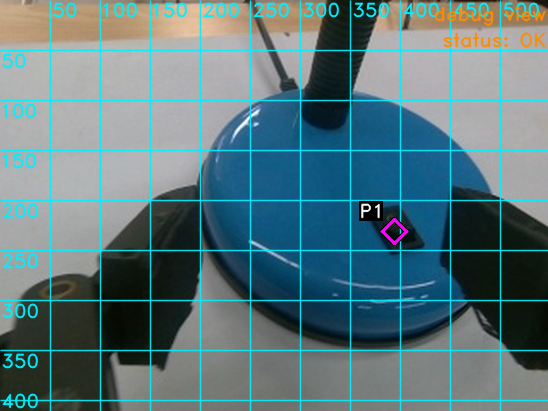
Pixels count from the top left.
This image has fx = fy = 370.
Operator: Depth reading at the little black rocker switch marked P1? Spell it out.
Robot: One hundred forty-five millimetres
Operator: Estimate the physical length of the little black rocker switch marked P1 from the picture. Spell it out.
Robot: Twenty millimetres
